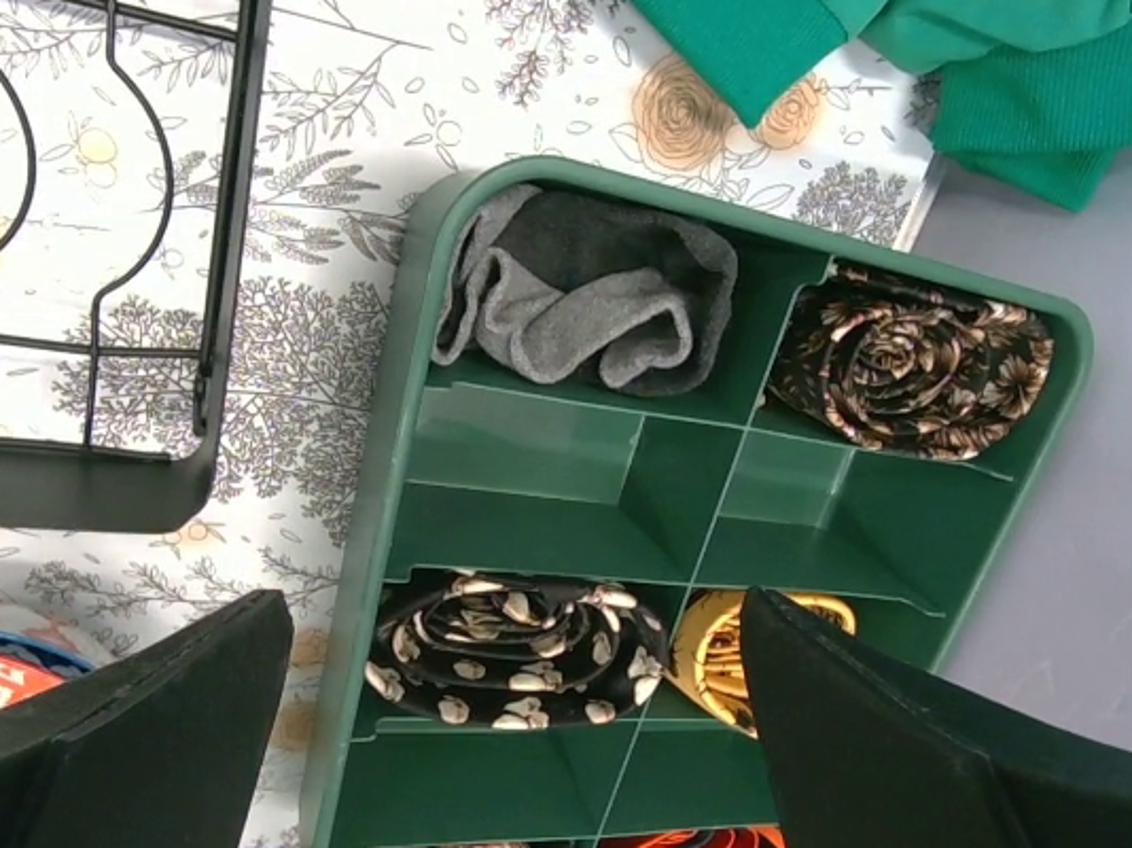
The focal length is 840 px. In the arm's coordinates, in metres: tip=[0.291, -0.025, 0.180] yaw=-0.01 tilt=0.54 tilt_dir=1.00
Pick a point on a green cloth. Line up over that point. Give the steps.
Green cloth: pixel (1063, 71)
Going straight down, the gripper lands at: (399, 411)
Error right in the image ≈ 0.217 m
Error up in the image ≈ 0.095 m
Image right, in the arm's axes = (cos(yaw), sin(yaw)) = (cos(-0.01), sin(-0.01)) = (1.000, -0.010)
Image up, in the arm's axes = (-sin(yaw), cos(yaw)) = (0.010, 1.000)
Move = error right · image right + error up · image up = 0.217 · (1.000, -0.010) + 0.095 · (0.010, 1.000) = (0.218, 0.093) m
New position = tip + move = (0.291, -0.025) + (0.218, 0.093) = (0.509, 0.068) m
Distance to move = √(0.218² + 0.093²) = 0.237 m
Lined up already (within 0.02 m)? 0.237 ≥ 0.02, so no
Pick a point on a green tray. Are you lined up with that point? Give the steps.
Green tray: pixel (492, 469)
Going straight down, the gripper lands at: (399, 411)
Error right in the image ≈ 0.043 m
Error up in the image ≈ -0.045 m
Image right, in the arm's axes = (cos(yaw), sin(yaw)) = (cos(-0.01), sin(-0.01)) = (1.000, -0.010)
Image up, in the arm's axes = (-sin(yaw), cos(yaw)) = (0.010, 1.000)
Move = error right · image right + error up · image up = 0.043 · (1.000, -0.010) + (-0.045) · (0.010, 1.000) = (0.043, -0.045) m
New position = tip + move = (0.291, -0.025) + (0.043, -0.045) = (0.334, -0.070) m
Distance to move = √(0.043² + (-0.045)²) = 0.062 m
Lined up (within 0.02 m)? 0.062 ≥ 0.02, so no
